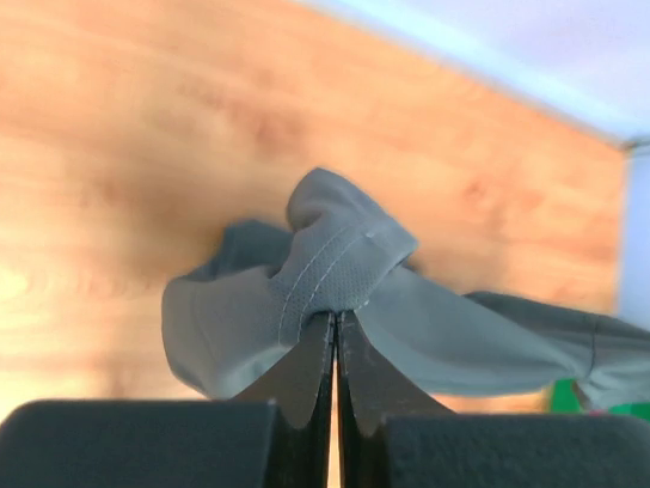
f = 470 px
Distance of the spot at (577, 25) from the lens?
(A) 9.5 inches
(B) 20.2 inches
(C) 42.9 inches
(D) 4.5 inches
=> B
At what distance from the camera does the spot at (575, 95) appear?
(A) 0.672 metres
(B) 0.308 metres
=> A
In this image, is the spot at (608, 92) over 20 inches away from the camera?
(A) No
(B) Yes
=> B
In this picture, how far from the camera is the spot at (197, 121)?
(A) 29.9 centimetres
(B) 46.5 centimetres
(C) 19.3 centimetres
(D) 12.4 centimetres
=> B
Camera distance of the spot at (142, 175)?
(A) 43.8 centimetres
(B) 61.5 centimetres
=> A
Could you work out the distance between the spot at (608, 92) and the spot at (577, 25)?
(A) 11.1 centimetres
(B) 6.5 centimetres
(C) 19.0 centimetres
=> C
